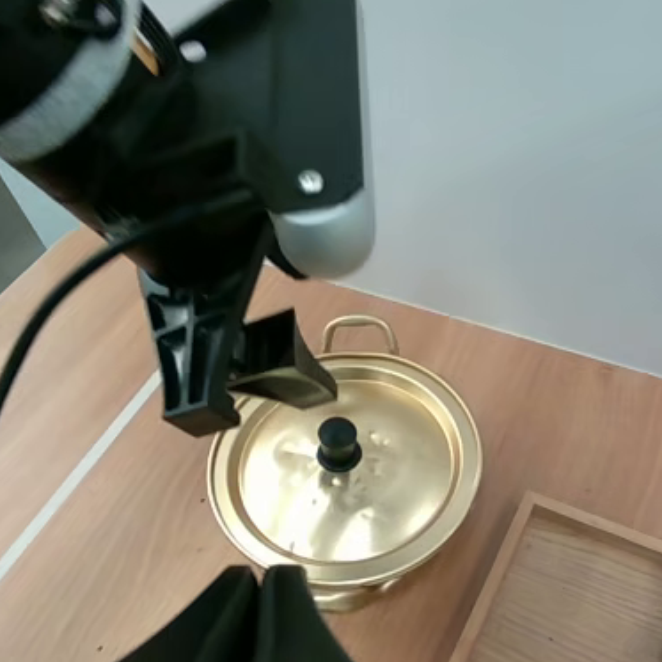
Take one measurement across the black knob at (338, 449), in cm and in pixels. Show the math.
Real span ≈ 3.3 cm
Edge pixels: (338, 417), (338, 471)
Span in the image = 471 - 417 = 54 px
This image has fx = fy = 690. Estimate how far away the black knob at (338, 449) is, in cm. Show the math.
Depth = focal length × real span / span in the image = 690 × 3.3 / 54 = 42.2 cm
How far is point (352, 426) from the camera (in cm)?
40.7
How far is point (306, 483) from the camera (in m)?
0.42
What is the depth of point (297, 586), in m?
0.11
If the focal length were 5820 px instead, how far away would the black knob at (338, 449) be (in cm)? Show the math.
Depth = focal length × real span / span in the image = 5820 × 3.3 / 54 = 355.7 cm
